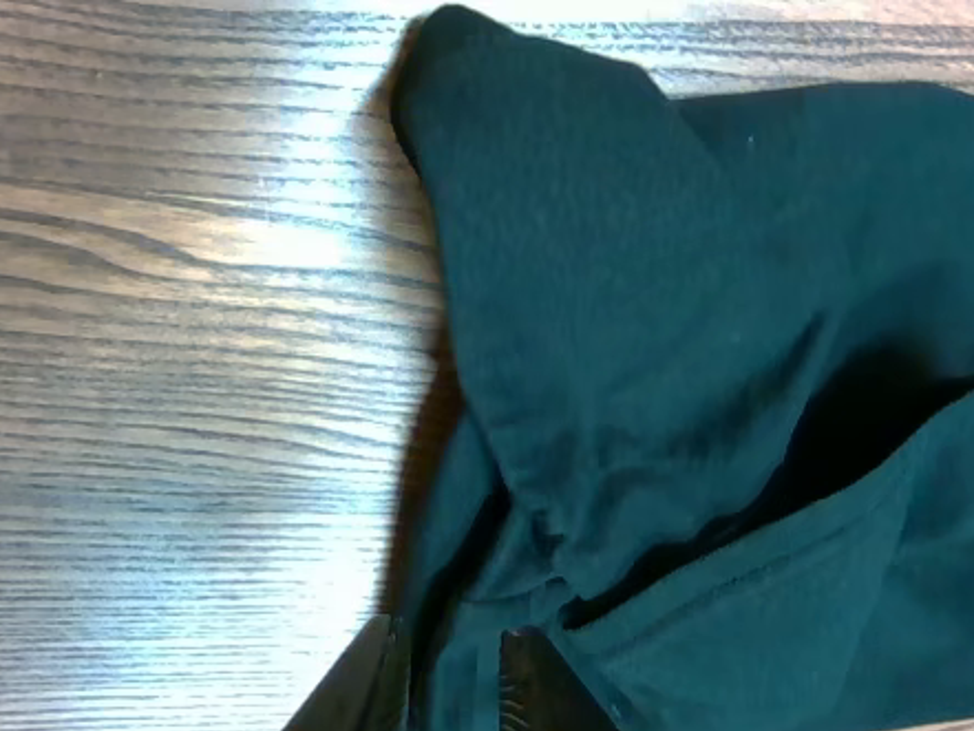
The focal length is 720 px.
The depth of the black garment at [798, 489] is 21.6 centimetres.
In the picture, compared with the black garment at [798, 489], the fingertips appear lower.
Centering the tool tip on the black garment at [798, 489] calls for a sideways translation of 10.3 centimetres right.
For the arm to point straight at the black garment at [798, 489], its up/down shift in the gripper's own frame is 4.7 centimetres down.
